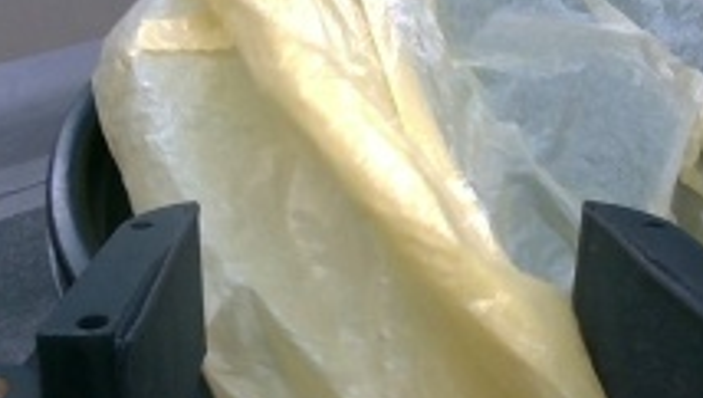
**Question:** What's the range from the camera to the bag located at (x=379, y=192)?
A: 76.0 centimeters
B: 13.2 centimeters
C: 23.7 centimeters
D: 42.4 centimeters
**Answer:** B

**Question:** Estimate how far from the lens the surface at (x=353, y=389) is.
A: 12.1 centimeters
B: 35.8 centimeters
C: 20.8 centimeters
**Answer:** A

**Question:** Could you figure out which of the surface at (x=556, y=304) and the surface at (x=4, y=80) is farther away?
A: the surface at (x=4, y=80)
B: the surface at (x=556, y=304)
**Answer:** A

**Question:** depth from camera for the surface at (x=382, y=347)
A: 12.4 centimeters
B: 7.2 centimeters
**Answer:** A

**Question:** Could you check if the surface at (x=67, y=87) is closer to the camera than 94 centimeters?
A: No
B: Yes
**Answer:** A

**Question:** Who is nearer to the camera, the surface at (x=34, y=264) or the surface at (x=451, y=310)?
A: the surface at (x=34, y=264)
B: the surface at (x=451, y=310)
**Answer:** B

**Question:** Find the distance between the bag located at (x=379, y=192) and the surface at (x=451, y=310).
A: 1.6 centimeters
B: 4.5 centimeters
C: 2.7 centimeters
D: 1.0 centimeters
**Answer:** C

